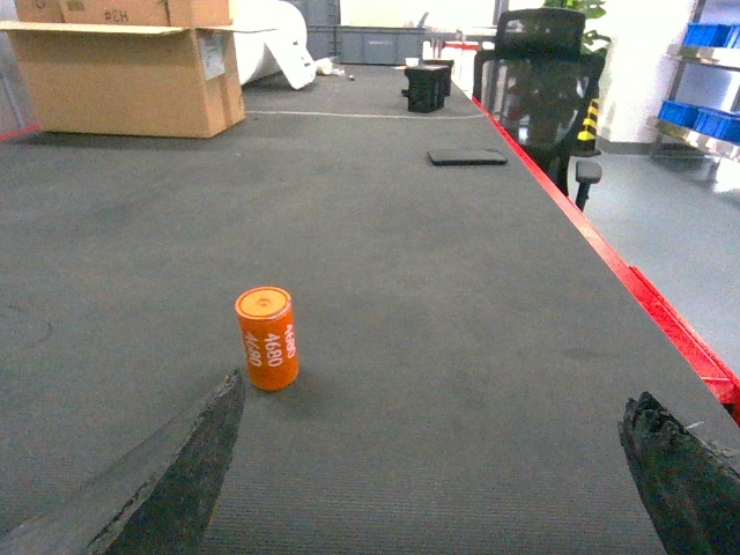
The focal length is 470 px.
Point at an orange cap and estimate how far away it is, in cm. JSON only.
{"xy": [267, 339], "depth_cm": 37.1}
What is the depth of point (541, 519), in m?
0.314
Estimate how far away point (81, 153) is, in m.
1.035
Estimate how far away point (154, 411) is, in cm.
38.3
